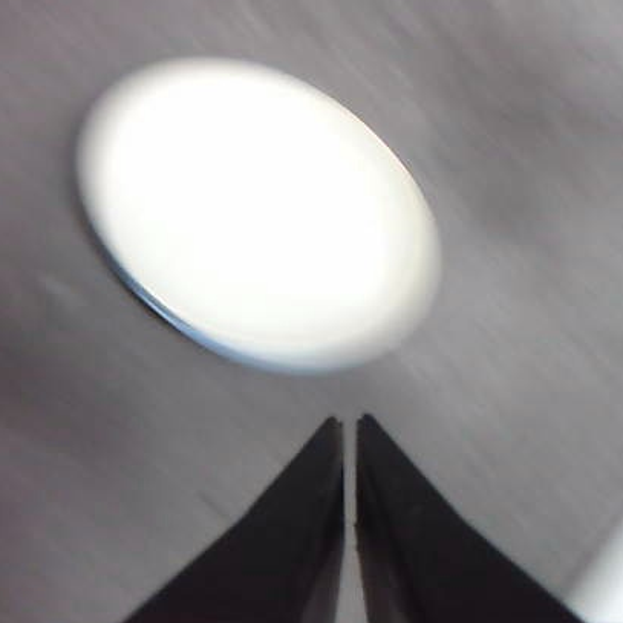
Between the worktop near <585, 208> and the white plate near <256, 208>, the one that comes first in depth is the white plate.
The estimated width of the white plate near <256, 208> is 25.0 centimetres.
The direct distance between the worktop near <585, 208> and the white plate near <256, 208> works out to 27.7 centimetres.
